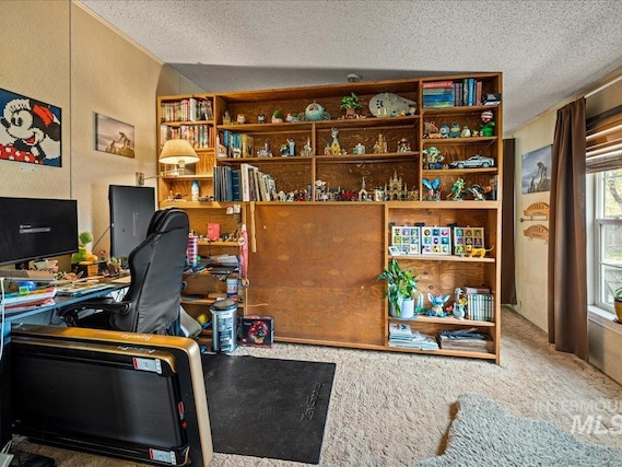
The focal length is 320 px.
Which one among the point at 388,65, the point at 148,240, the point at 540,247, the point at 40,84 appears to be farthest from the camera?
the point at 540,247

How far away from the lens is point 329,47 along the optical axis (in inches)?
102

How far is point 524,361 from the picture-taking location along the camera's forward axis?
107 inches

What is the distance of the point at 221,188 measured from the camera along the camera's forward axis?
121 inches

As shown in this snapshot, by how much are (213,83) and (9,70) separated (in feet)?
6.04

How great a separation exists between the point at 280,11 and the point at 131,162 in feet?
5.92

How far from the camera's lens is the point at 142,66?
2.95 meters

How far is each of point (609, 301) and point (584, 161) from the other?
48.7 inches

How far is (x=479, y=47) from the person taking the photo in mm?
2487

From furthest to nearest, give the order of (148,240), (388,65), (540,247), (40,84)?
(540,247) > (388,65) > (40,84) > (148,240)

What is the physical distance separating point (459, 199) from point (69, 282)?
9.99 ft

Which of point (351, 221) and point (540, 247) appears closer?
point (351, 221)

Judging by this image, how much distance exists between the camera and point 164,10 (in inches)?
88.3

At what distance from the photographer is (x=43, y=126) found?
2.12 meters

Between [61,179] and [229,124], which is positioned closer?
[61,179]

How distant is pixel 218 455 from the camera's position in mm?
1665

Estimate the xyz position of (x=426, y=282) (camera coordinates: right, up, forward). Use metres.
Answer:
(1.11, -0.47, 3.01)

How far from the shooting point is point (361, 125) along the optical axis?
3033mm

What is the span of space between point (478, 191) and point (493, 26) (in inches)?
49.2

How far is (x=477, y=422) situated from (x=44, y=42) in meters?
3.60

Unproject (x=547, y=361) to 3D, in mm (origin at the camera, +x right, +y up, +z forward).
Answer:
(2049, -1109, 2701)

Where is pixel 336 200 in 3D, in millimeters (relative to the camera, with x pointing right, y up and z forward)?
(246, 315, 3055)
